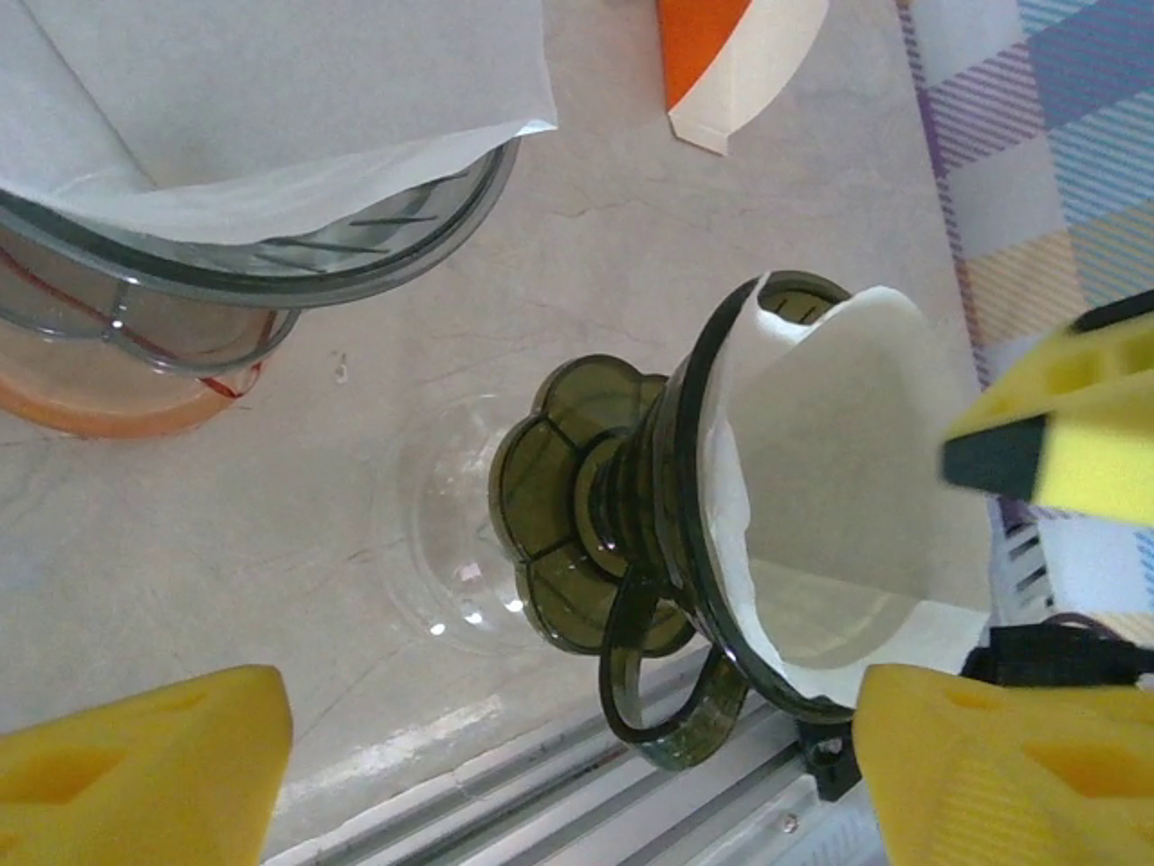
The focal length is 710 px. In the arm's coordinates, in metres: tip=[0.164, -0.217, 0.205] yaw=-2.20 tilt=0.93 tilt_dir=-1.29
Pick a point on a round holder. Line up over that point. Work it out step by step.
Round holder: pixel (595, 504)
Where the gripper would land: (213, 642)
Offset right in the picture ≈ 0.077 m
Offset up in the picture ≈ 0.041 m
Picture right, in the arm's axes = (cos(yaw), sin(yaw)) = (cos(-2.20), sin(-2.20)) = (-0.589, -0.808)
Picture up, in the arm's axes = (-sin(yaw), cos(yaw)) = (0.808, -0.589)
Move = offset right × picture right + offset up × picture up = 0.077 × (-0.589, -0.808) + 0.041 × (0.808, -0.589) = (-0.012, -0.086) m
Goal = tip + move = (0.164, -0.217) + (-0.012, -0.086) = (0.152, -0.303) m
Length of the move = √((-0.012)² + (-0.086)²) = 0.087 m
Lined up already (within 0.02 m)? 0.087 ≥ 0.02, so no
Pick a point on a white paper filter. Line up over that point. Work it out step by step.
White paper filter: pixel (851, 558)
Where the gripper would land: (213, 642)
Offset right in the picture ≈ 0.126 m
Offset up in the picture ≈ 0.025 m
Picture right, in the arm's axes = (cos(yaw), sin(yaw)) = (cos(-2.20), sin(-2.20)) = (-0.589, -0.808)
Picture up, in the arm's axes = (-sin(yaw), cos(yaw)) = (0.808, -0.589)
Move = offset right × picture right + offset up × picture up = 0.126 × (-0.589, -0.808) + 0.025 × (0.808, -0.589) = (-0.054, -0.117) m
Goal = tip + move = (0.164, -0.217) + (-0.054, -0.117) = (0.110, -0.334) m
Length of the move = √((-0.054)² + (-0.117)²) = 0.129 m
Lined up already (within 0.02 m)? 0.129 ≥ 0.02, so no
